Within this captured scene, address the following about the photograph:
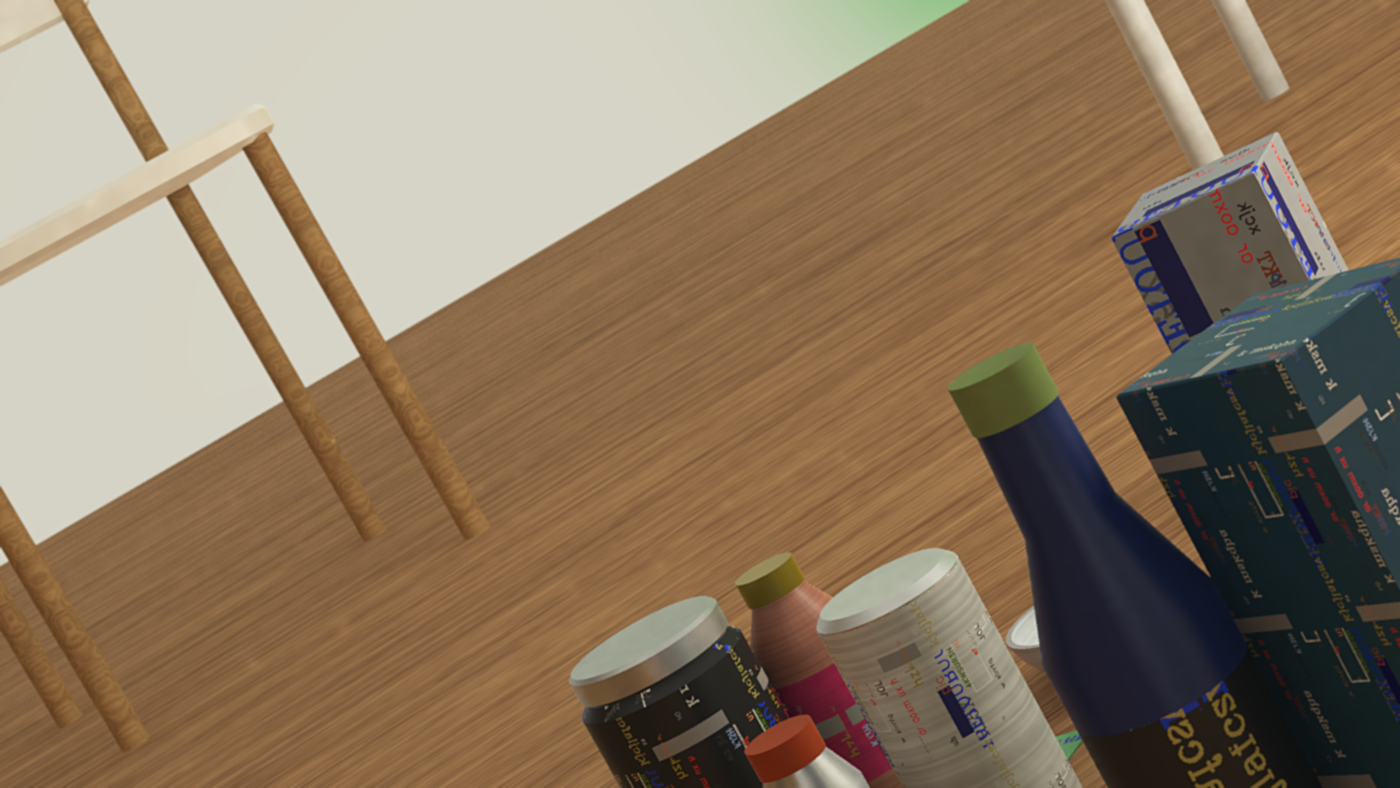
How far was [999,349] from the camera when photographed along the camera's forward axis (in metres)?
2.191

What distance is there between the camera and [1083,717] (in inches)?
34.06

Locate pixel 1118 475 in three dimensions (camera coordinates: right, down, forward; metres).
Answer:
(0.246, 0.048, 1.637)

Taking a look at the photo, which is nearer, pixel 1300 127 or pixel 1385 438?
pixel 1385 438

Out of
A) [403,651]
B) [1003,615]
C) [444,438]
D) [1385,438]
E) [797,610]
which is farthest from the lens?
[444,438]

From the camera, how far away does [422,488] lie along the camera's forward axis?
3.205 meters

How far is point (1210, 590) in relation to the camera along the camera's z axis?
0.861 metres

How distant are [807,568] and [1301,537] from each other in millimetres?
993

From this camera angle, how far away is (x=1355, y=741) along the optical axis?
87.1 cm

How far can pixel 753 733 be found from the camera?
1238 mm

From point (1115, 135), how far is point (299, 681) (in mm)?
1106

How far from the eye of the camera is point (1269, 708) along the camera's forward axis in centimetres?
86.5

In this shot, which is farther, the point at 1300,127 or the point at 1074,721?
the point at 1300,127

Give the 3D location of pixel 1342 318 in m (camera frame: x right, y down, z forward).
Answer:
(0.190, -0.022, 0.824)

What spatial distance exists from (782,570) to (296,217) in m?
1.426

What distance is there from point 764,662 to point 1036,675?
0.153 metres

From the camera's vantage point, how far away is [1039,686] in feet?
4.397
